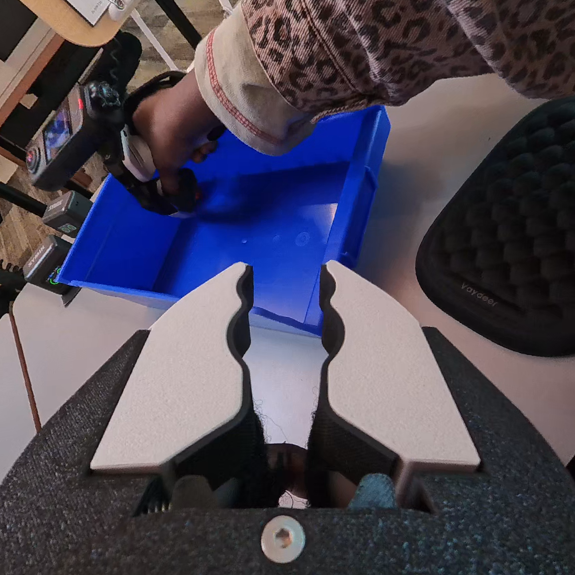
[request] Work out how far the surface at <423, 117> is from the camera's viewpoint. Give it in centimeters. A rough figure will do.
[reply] It's about 34 cm away.
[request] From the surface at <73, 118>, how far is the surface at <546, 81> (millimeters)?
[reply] approx 333 mm
